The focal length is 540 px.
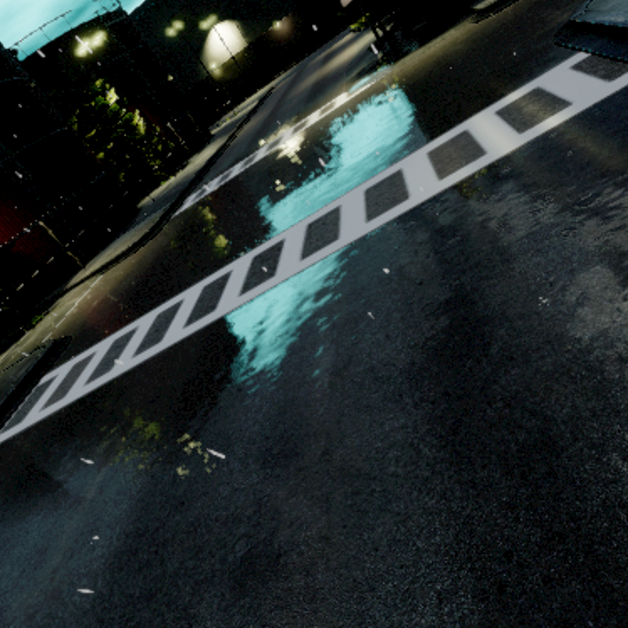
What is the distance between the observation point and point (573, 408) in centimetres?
379

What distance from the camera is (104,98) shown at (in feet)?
138

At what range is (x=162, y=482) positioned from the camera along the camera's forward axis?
6405 mm

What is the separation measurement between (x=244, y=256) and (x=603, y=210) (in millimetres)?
8295

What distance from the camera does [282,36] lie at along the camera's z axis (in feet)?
252

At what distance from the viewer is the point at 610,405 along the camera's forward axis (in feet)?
11.9

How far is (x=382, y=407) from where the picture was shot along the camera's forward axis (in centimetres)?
510

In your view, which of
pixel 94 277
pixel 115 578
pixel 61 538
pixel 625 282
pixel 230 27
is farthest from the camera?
pixel 230 27

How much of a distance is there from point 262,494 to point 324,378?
1568 millimetres

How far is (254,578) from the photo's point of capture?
14.0 ft

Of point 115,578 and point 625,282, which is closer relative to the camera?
point 625,282

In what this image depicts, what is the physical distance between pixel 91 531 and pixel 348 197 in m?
7.83

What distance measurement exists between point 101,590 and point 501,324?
189 inches

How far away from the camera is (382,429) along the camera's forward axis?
15.9ft

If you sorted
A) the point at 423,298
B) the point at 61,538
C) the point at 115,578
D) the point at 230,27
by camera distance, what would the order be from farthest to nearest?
the point at 230,27 > the point at 61,538 > the point at 423,298 > the point at 115,578

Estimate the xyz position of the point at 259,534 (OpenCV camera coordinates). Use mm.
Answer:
(-478, 1964, 4661)

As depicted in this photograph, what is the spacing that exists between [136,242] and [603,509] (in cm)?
2274

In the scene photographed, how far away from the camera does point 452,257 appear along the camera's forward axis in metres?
6.66

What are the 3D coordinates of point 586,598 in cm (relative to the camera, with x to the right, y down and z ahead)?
(147, 154, 274)

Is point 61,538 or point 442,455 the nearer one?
point 442,455

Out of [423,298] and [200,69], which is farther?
[200,69]

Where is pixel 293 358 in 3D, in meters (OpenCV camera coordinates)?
(-0.26, 0.59, 7.00)

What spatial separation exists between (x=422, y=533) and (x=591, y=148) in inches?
218
